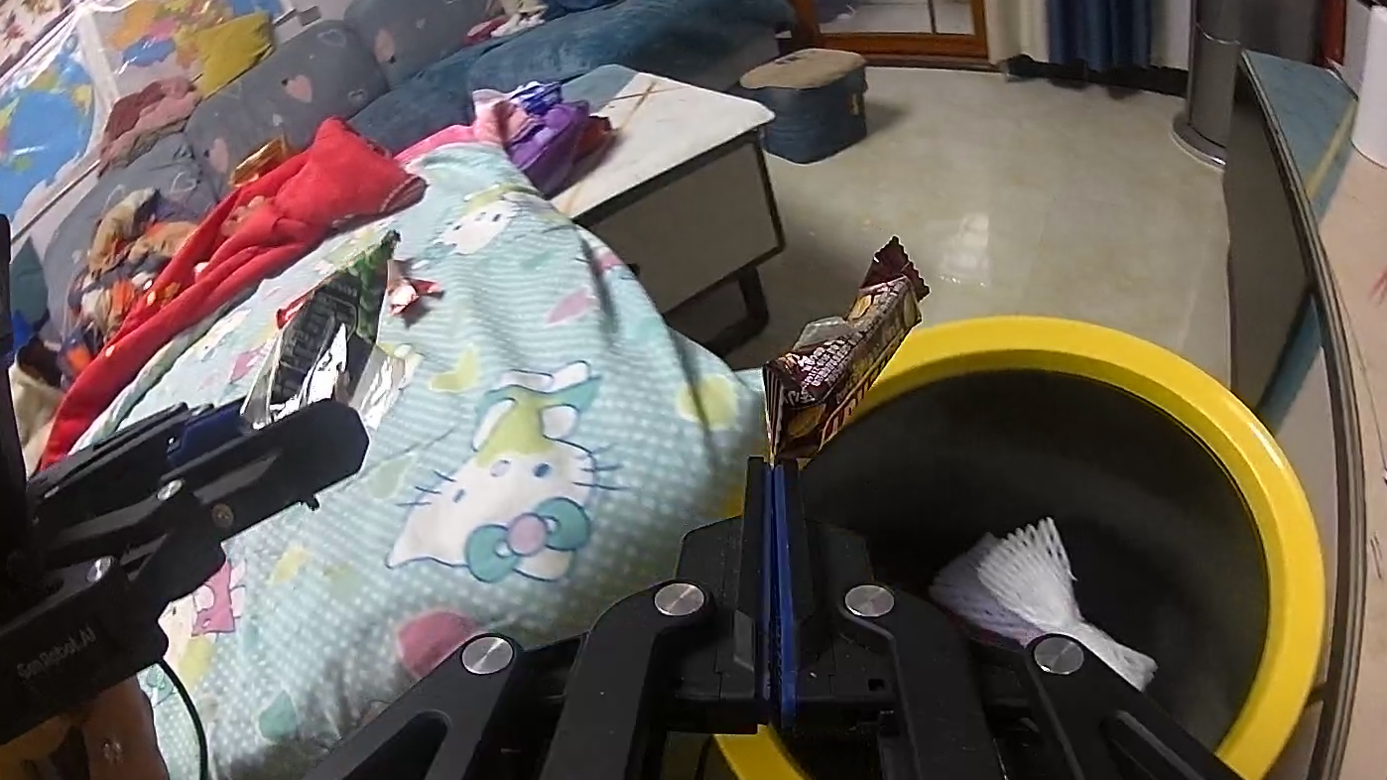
> Can you tell how far the bin at (1272, 471) is from the camera?
about 7.7 inches
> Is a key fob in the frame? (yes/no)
no
> please estimate depth for the white-topped coffee table
about 33.0 inches
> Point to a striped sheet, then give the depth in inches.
striped sheet not visible
